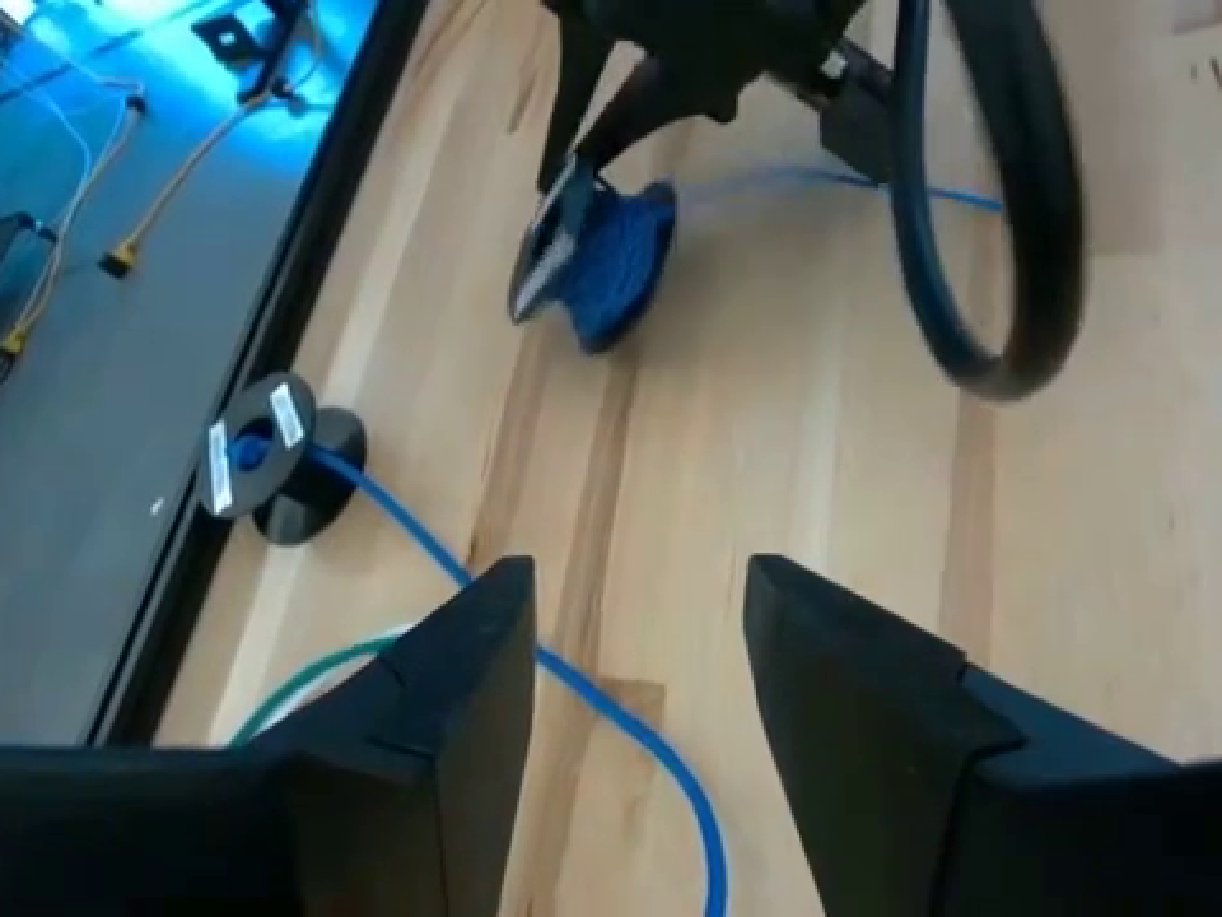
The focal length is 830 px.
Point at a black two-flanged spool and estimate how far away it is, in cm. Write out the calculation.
Position in the image: (260, 480)
Edges: (247, 512), (317, 406)
Size in pixels = √((317 - 247)² + (512 - 406)²) = 127 px
Real size ≈ 5.1 cm
Distance = focal length × real size / size in pixels = 830 × 5.1 / 127 = 33.3 cm
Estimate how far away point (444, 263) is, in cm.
39.6
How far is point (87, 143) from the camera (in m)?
3.21
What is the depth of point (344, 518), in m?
0.35
